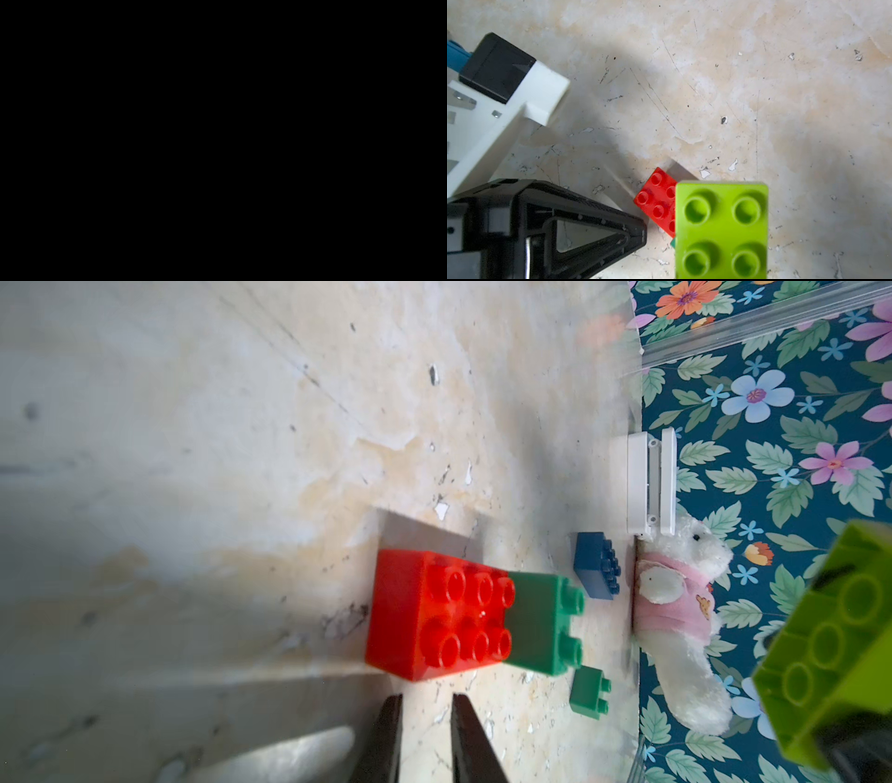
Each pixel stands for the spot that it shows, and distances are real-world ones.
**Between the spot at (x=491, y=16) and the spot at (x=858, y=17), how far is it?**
40.4 cm.

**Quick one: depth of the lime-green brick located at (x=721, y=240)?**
8.1 cm.

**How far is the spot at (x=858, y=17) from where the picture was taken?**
20.6 cm.

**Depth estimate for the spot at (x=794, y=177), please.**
18.2 cm.

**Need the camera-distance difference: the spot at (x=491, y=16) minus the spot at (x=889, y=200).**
20.5 cm.

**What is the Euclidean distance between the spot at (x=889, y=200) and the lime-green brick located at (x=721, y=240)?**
15.7 cm.

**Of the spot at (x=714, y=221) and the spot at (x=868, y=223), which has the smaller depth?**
The spot at (x=714, y=221).

